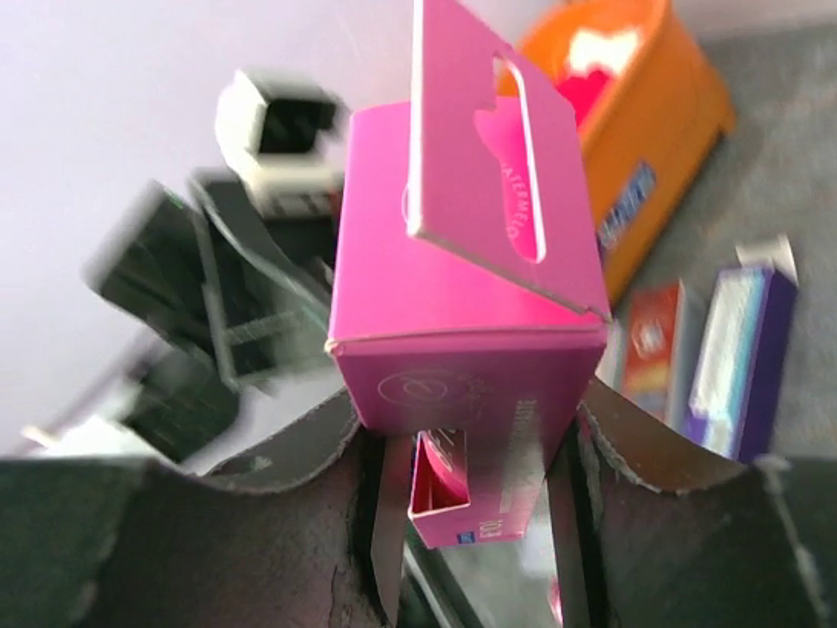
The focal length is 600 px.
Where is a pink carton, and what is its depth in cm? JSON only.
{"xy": [471, 310], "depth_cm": 7.2}
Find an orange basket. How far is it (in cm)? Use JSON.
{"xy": [655, 121], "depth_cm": 57.3}
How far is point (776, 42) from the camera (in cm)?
66.1
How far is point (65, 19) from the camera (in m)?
0.598
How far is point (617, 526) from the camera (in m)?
0.065
